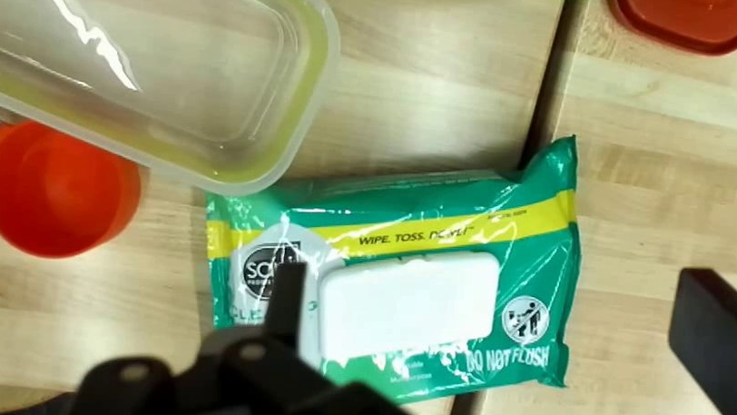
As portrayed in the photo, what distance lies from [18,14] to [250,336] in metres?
0.31

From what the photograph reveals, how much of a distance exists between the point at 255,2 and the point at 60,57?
110 millimetres

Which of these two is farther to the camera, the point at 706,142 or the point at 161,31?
the point at 706,142

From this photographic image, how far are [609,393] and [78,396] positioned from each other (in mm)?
475

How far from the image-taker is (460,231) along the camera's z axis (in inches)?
15.36

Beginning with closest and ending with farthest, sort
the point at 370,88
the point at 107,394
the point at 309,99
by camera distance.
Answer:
1. the point at 107,394
2. the point at 309,99
3. the point at 370,88

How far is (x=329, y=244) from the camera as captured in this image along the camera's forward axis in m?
0.37

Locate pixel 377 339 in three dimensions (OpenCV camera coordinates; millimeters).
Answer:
(5, 79, 396)

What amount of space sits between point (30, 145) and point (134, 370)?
30.4cm

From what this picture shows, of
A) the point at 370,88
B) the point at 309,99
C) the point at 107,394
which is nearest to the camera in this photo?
the point at 107,394

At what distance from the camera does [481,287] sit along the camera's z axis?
0.40 metres

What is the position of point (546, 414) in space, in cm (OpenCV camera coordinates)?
(13.3, 15.5, 49.5)

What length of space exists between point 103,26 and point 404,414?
336 mm

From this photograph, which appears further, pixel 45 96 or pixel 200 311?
pixel 200 311

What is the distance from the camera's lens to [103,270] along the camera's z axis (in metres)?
0.40

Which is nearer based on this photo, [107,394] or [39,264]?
[107,394]

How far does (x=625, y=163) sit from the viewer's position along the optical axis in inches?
18.12

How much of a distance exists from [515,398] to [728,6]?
0.993 feet

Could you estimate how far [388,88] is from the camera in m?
0.41

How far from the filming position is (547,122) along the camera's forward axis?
443 mm

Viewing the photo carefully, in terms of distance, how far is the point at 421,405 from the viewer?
0.47 meters

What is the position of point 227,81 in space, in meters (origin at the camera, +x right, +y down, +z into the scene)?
(-0.082, -0.073, 0.388)

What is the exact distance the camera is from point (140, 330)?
0.42m
